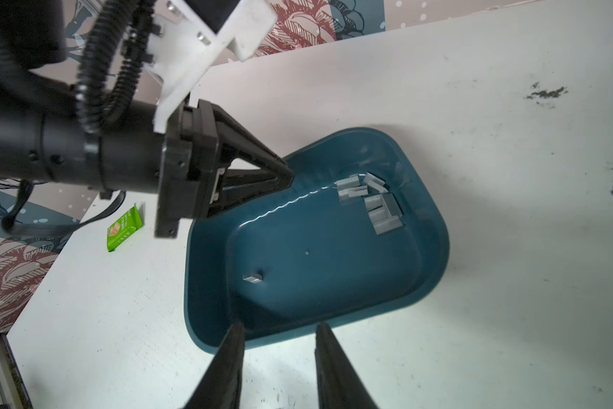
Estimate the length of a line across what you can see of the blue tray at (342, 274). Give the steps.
Actual size ≈ 24.4 cm
Opposite edges: (185, 272), (433, 201)
Size in pixels = sqrt((433 - 185)^2 + (272 - 201)^2) = 258 px
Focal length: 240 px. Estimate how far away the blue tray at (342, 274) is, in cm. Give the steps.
Depth = focal length * actual size / size in pixels = 240 * 24.4 / 258 = 22.7 cm
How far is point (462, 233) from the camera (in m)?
0.22
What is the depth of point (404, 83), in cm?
32.0
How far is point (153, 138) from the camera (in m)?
0.14
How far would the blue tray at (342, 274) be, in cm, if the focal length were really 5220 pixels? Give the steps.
Depth = focal length * actual size / size in pixels = 5220 * 24.4 / 258 = 493.7 cm
